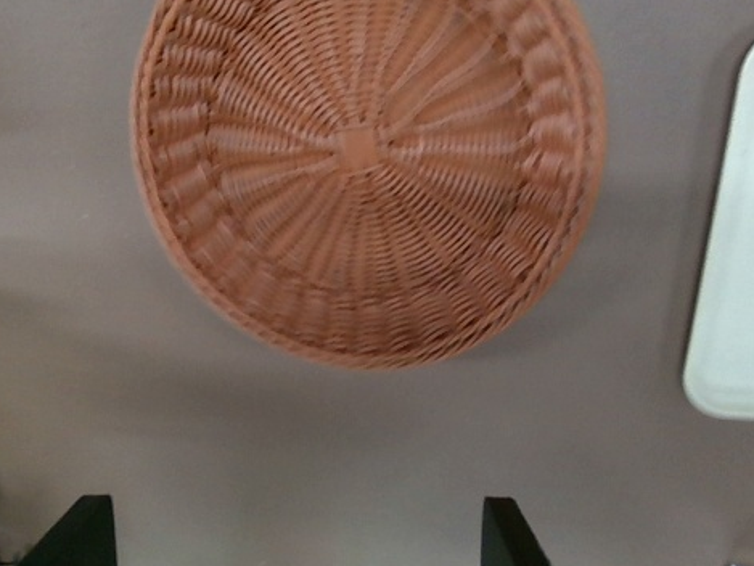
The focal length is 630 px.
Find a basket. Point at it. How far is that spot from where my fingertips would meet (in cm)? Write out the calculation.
Where the fingertips would meet: pixel (303, 504), depth ≈ 16.3 cm
Basket: pixel (368, 123), depth ≈ 41.1 cm
Forward = object depth - fingertip depth = 41.1 - 16.3 = 24.8 cm
Right of the fingertips ≈ 2.5 cm
Down from the fingertips ≈ -17.2 cm
Distance = √(forward² + right² + down²) = √(24.8² + 2.5² + (-17.2)²) = 30.3 cm
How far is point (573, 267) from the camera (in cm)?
43.7
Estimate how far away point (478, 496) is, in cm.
52.3
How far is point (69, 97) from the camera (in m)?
0.46
